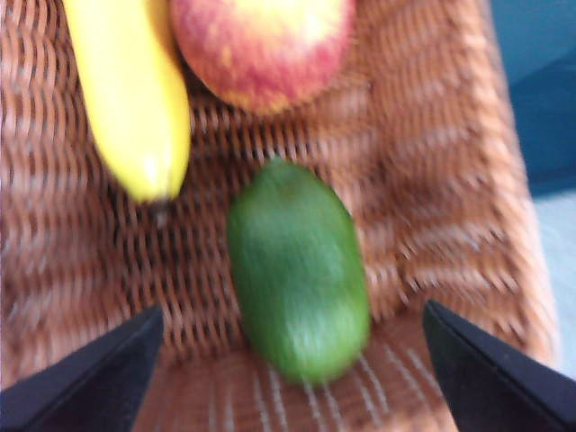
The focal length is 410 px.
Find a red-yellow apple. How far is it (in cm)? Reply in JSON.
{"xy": [262, 46], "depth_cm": 14.0}
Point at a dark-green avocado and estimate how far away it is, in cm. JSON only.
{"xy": [297, 271], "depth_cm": 14.3}
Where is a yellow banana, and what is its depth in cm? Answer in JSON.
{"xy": [127, 90], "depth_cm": 15.3}
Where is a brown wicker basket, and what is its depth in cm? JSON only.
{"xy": [432, 180], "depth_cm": 17.8}
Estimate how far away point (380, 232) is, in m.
0.20
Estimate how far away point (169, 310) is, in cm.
19.1
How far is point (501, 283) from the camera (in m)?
0.16
